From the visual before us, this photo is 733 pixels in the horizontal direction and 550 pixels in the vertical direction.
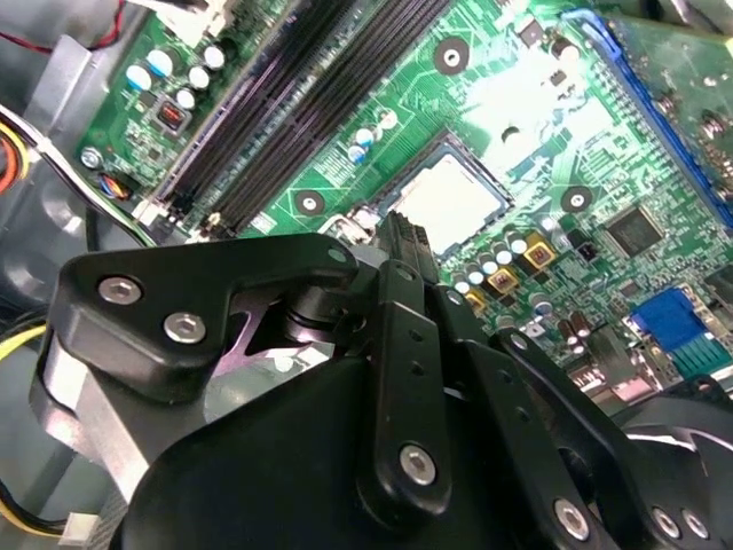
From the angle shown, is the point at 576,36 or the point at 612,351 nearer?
the point at 576,36

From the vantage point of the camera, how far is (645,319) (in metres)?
0.203

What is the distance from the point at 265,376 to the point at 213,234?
2.52 inches

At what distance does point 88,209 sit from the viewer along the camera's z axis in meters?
0.196

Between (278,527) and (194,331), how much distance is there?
0.107 feet

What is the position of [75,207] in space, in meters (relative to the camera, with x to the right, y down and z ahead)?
(-0.130, -0.029, 0.200)

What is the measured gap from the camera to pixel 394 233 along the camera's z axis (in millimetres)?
152

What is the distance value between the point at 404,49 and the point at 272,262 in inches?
3.70

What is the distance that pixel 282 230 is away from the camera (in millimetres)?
192

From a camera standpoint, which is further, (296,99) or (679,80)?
(296,99)

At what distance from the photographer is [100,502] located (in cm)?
20.9

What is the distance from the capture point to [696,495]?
0.151 metres

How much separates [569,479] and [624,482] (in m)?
0.023

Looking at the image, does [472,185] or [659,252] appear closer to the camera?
[472,185]

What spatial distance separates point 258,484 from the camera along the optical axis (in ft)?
0.188

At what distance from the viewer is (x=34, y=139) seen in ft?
0.518

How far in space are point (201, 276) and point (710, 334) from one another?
20.0 centimetres

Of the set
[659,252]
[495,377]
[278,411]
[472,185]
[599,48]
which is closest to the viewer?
[278,411]

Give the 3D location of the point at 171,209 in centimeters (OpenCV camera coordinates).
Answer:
(-7.3, -2.4, 17.0)

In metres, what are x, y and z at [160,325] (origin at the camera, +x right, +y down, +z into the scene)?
(-0.032, 0.008, 0.070)

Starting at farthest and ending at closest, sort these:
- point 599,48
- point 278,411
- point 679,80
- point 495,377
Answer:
point 599,48 > point 679,80 > point 495,377 > point 278,411

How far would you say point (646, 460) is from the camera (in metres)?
0.097

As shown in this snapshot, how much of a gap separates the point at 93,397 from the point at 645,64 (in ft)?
0.505
